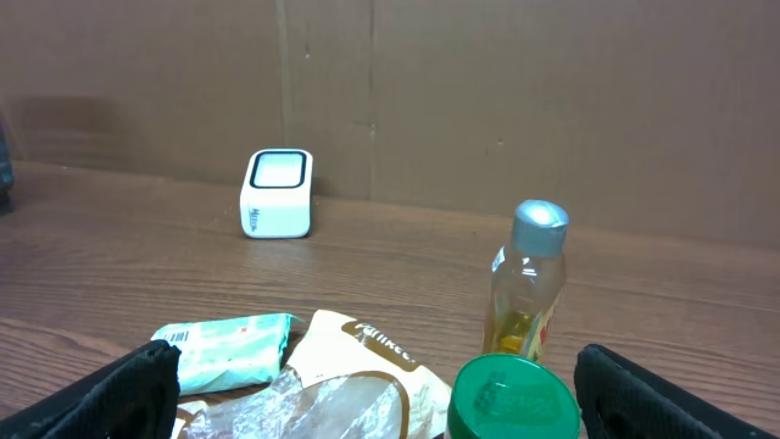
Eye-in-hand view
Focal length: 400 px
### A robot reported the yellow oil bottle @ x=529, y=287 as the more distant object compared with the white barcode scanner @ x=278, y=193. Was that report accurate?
no

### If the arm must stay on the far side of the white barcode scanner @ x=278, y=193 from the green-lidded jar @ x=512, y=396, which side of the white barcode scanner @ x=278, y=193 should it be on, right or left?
left

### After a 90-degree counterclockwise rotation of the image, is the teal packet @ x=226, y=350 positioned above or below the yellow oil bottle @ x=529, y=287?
below

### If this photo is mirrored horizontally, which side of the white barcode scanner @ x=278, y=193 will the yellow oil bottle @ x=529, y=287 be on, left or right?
left

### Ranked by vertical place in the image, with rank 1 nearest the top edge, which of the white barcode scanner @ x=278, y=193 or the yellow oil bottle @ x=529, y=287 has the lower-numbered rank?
the white barcode scanner

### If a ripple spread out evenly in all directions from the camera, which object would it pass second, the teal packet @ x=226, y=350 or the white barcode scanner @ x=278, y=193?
the white barcode scanner

